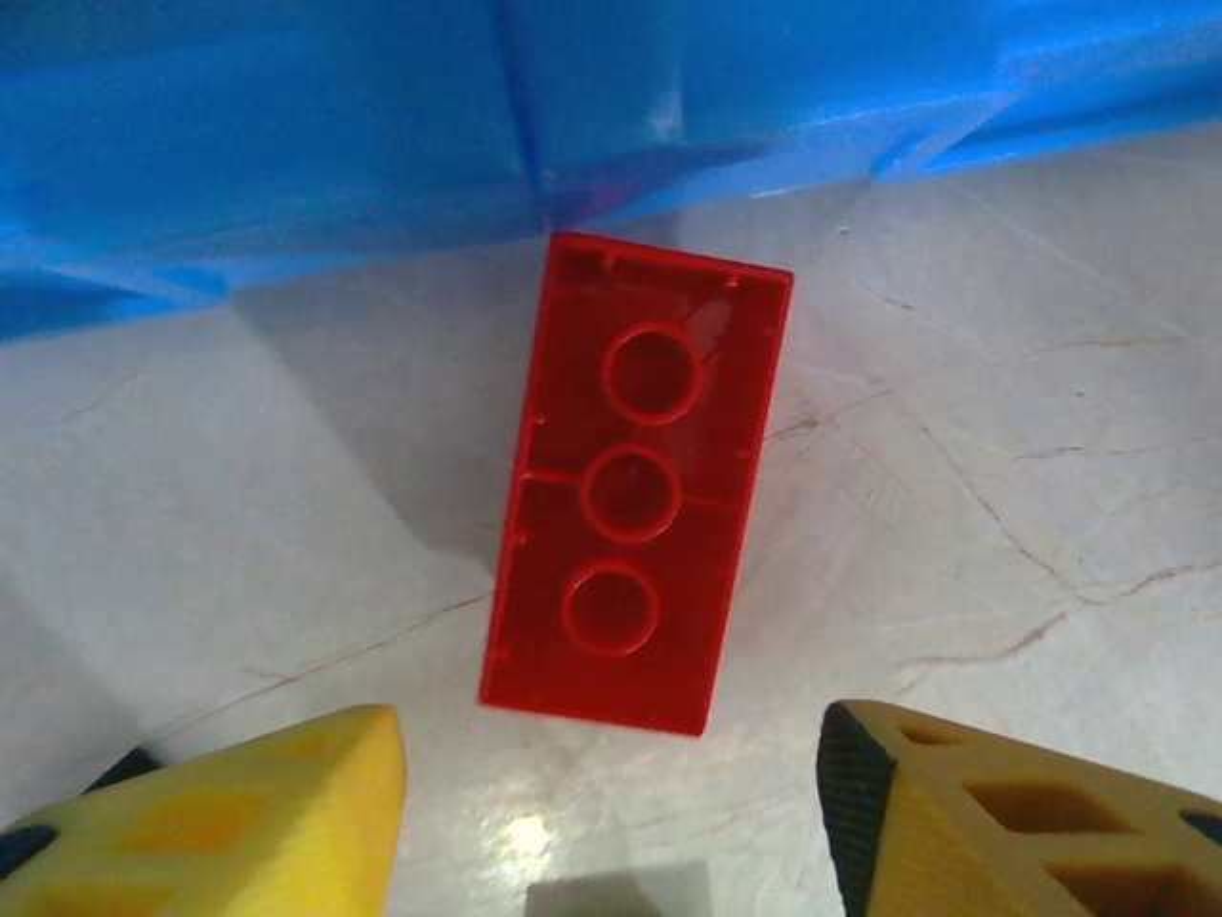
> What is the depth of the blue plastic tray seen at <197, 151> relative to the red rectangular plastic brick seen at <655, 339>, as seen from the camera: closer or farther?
Closer
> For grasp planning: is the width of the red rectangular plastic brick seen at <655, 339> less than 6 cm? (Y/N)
Y
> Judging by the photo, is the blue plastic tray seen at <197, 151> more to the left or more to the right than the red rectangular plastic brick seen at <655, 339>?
Left
